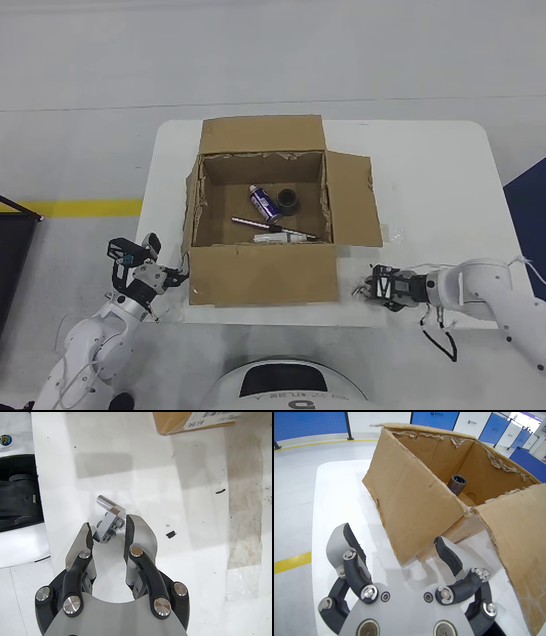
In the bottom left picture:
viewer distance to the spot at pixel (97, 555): 14 cm
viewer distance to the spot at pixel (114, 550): 14 cm
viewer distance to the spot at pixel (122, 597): 14 cm
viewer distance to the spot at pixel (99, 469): 13 cm
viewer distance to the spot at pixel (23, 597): 66 cm
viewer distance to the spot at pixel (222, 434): 15 cm
